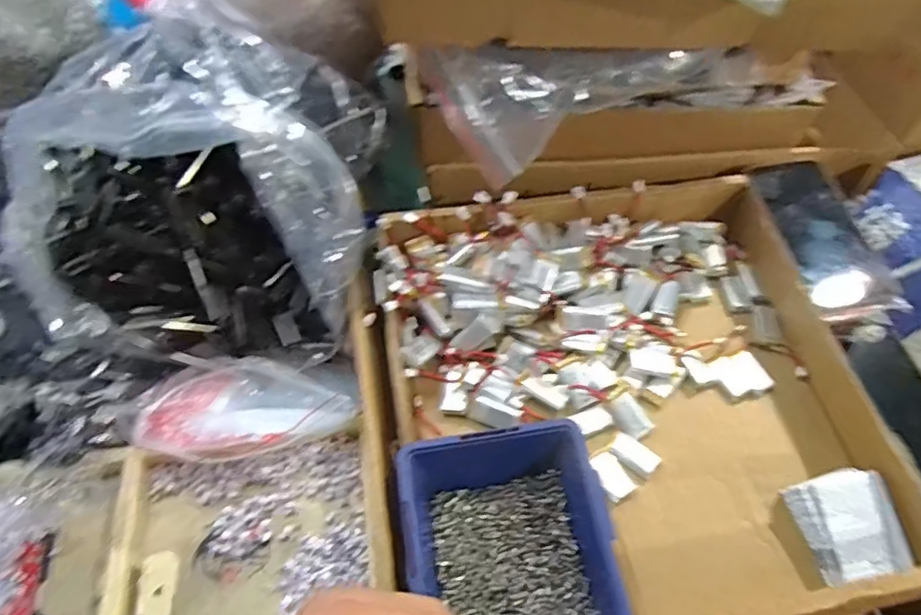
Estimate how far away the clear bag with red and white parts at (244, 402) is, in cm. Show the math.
Opposite edges: (133, 420), (358, 399)
Actual size ≈ 16.2 cm
Size in pixels = √((358 − 133)² + (420 − 399)²) = 226 px
Focal length ≈ 580 px
Depth = focal length × actual size ÷ size in pixels = 580 × 16.2 ÷ 226 = 41.6 cm
